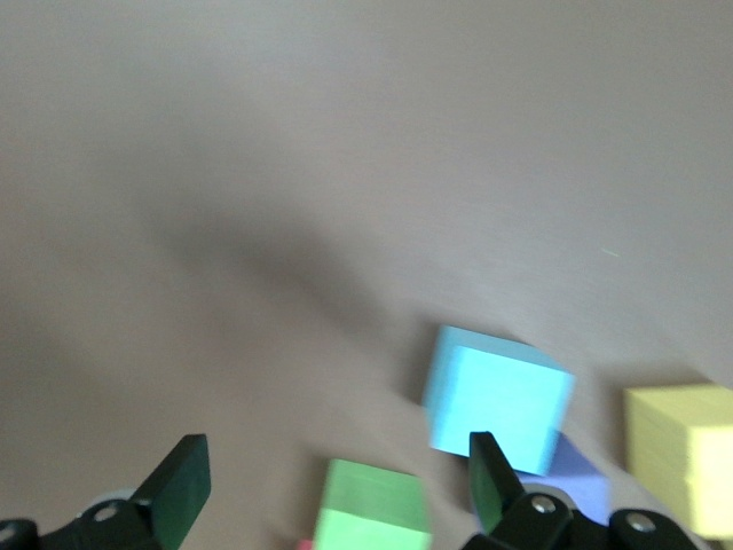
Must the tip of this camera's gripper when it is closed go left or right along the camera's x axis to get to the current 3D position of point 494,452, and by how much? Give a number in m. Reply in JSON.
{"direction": "right", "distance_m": 0.048}

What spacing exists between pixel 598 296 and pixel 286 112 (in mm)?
234

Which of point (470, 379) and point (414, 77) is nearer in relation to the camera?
point (470, 379)

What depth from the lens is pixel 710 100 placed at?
10.79 inches

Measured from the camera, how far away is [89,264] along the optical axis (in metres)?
0.297

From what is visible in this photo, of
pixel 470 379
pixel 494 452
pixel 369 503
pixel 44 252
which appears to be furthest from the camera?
pixel 44 252

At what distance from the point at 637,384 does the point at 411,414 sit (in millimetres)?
150

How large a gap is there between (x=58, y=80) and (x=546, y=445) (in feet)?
1.219

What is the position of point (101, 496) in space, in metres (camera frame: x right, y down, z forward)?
(-0.187, 0.154, 0.307)

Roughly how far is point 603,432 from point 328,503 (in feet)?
0.611

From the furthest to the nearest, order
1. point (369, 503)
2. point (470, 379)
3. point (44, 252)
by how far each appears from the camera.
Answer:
point (44, 252)
point (369, 503)
point (470, 379)

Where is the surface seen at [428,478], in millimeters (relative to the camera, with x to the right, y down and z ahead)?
(40, 136, 298)

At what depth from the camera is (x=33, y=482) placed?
0.309 meters

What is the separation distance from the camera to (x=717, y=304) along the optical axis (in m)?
0.283

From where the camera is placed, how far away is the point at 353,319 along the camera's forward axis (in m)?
0.293

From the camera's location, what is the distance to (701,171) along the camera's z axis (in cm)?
27.7

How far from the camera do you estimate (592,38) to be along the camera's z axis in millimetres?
274

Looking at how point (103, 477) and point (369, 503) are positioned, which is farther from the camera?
point (103, 477)

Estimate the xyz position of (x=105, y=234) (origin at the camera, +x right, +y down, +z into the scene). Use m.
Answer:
(-0.177, -0.029, 0.295)

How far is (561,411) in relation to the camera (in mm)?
292

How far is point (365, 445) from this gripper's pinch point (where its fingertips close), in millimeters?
144

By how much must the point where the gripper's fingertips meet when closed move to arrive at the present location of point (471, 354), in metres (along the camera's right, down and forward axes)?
(0.064, -0.020, 0.065)

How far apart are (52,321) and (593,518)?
14.08 inches

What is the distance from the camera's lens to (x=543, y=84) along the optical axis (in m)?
0.277

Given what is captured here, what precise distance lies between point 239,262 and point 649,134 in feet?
0.903

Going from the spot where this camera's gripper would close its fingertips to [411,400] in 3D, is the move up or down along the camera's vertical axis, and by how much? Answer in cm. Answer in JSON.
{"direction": "down", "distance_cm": 2.2}

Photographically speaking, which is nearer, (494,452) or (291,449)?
(494,452)
